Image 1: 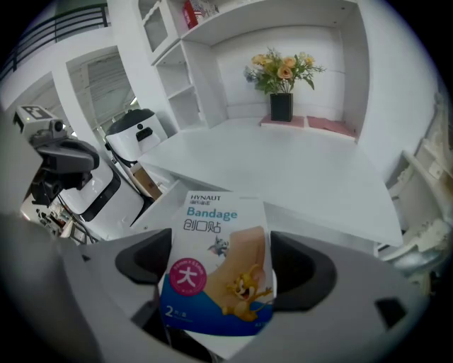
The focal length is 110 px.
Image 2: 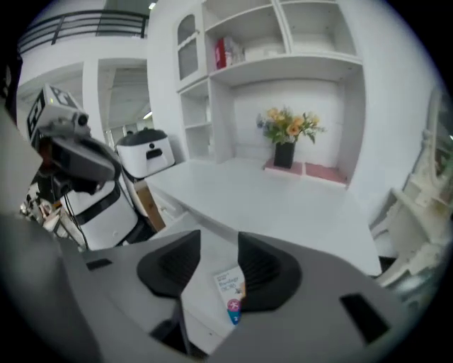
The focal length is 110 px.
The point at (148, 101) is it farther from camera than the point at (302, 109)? Yes.
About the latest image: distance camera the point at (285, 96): 0.47 metres from the camera.
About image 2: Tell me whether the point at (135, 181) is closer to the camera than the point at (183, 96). No.
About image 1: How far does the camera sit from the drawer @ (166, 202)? Estimated at 0.32 metres.
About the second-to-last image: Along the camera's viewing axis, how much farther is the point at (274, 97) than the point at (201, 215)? The gap is 0.24 metres.
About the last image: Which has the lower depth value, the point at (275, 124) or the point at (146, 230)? The point at (275, 124) is the nearer one.
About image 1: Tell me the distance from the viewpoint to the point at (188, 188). Close to 0.39 metres.
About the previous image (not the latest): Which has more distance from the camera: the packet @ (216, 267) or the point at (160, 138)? My answer is the point at (160, 138).
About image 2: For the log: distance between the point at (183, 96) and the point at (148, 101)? It comes to 3.98 metres.
